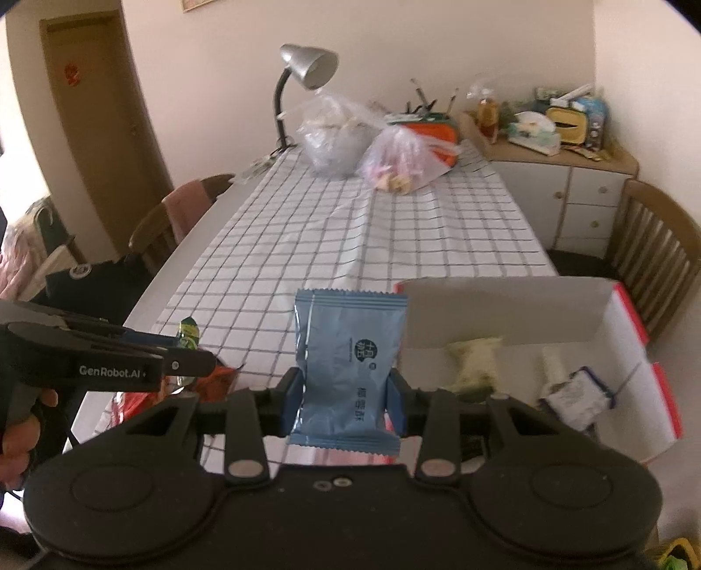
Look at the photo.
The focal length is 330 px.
- depth to the cluttered sideboard at (561, 176) (m): 0.797
- the desk lamp at (307, 75) range from camera (m): 0.738
- the pale blue snack packet at (348, 364) z-depth (m): 0.142
- the spot at (392, 441) z-depth (m): 0.134
